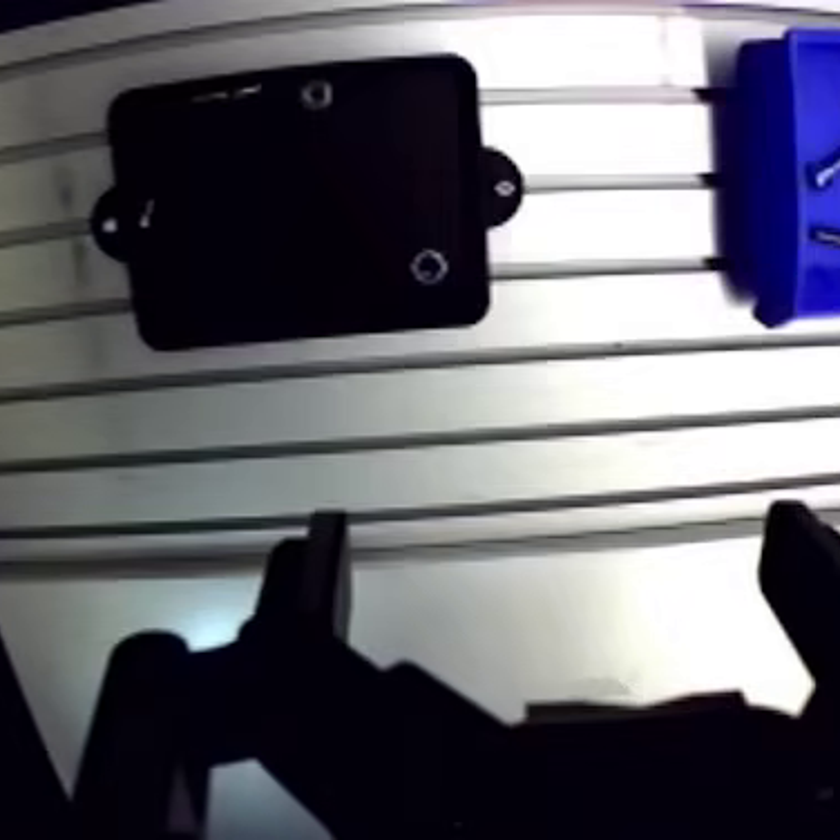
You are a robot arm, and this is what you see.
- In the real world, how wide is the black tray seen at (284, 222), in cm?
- 15.2 centimeters
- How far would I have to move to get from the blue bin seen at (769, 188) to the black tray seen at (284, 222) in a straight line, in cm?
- 26.6 centimeters
